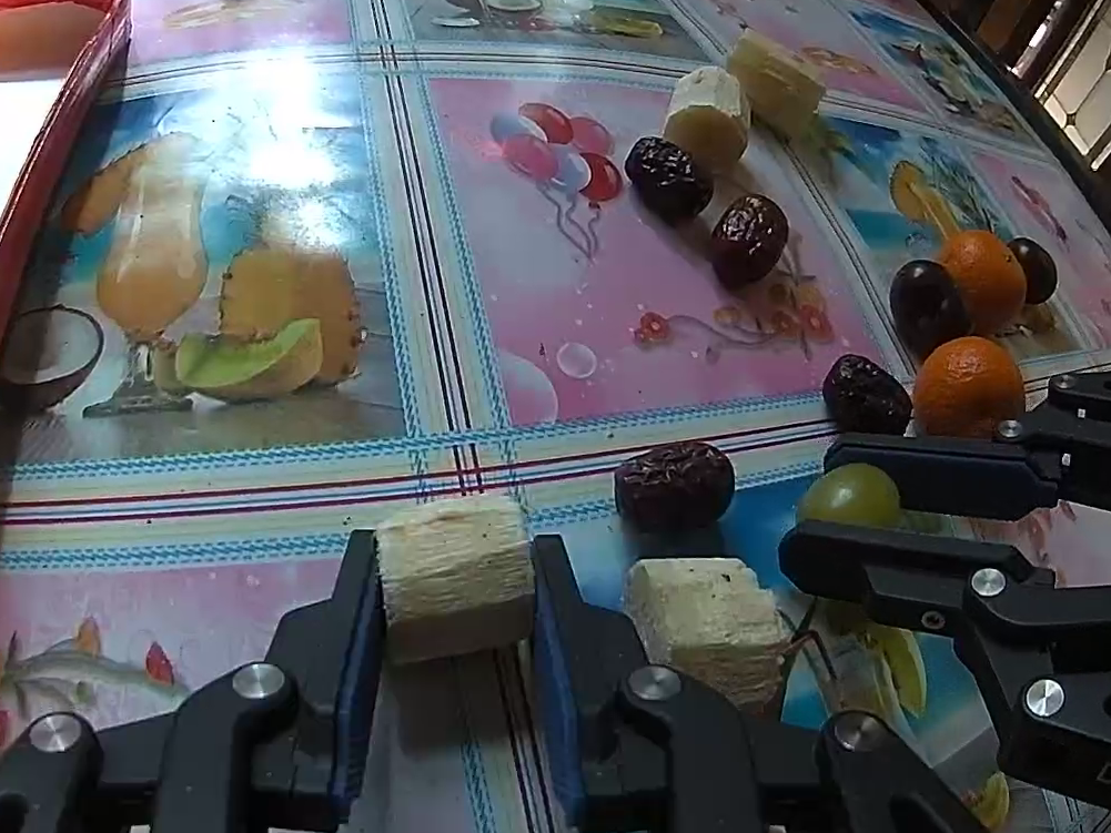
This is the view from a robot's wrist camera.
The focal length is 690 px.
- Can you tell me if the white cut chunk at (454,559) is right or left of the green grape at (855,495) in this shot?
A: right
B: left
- B
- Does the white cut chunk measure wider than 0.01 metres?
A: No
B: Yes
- B
